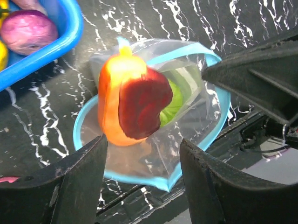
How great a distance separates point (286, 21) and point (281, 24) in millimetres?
18

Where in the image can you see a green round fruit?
[176, 100]

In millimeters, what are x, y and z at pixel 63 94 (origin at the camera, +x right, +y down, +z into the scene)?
(-159, -33, 368)

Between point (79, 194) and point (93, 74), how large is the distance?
0.32m

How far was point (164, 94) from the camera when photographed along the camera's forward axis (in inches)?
7.13

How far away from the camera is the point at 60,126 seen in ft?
1.22

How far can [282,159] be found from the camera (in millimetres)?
611

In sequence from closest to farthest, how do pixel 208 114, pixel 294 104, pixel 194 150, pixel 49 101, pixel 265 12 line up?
pixel 194 150, pixel 294 104, pixel 208 114, pixel 49 101, pixel 265 12

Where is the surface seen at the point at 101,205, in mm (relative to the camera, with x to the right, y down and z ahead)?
(-101, 199, 421)

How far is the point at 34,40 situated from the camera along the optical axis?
284 mm

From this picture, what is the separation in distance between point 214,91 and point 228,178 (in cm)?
12.6

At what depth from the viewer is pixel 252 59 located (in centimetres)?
15.4

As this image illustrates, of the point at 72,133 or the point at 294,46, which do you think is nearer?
the point at 294,46

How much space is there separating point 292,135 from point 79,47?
0.49 m

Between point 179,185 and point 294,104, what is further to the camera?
point 179,185

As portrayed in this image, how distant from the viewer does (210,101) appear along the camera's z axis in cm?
19.0

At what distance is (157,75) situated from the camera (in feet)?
0.58

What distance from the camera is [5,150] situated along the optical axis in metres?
0.34
